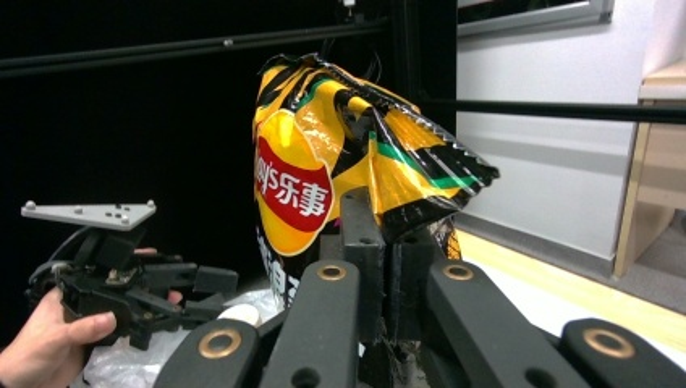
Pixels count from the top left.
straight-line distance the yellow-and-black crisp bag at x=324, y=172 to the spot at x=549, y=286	471 millimeters.
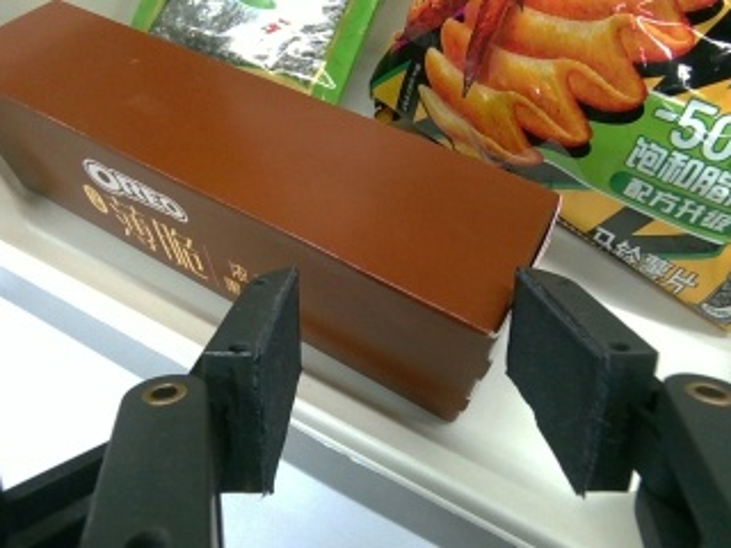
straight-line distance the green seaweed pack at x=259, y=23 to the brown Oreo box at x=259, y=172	106 millimeters.
